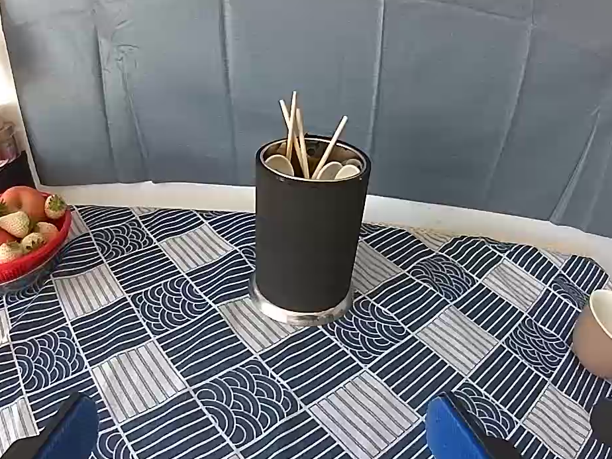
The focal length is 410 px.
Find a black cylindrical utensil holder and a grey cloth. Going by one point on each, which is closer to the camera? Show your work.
Black cylindrical utensil holder: at (309, 238), depth ≈ 36.1 cm
Grey cloth: at (328, 16), depth ≈ 43.7 cm
Compare the depths: 36.1 < 43.7
Answer: black cylindrical utensil holder
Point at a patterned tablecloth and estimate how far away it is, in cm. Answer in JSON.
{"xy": [235, 426], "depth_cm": 33.5}
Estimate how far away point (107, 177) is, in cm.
65.2
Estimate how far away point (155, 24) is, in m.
0.470
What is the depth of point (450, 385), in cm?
35.9
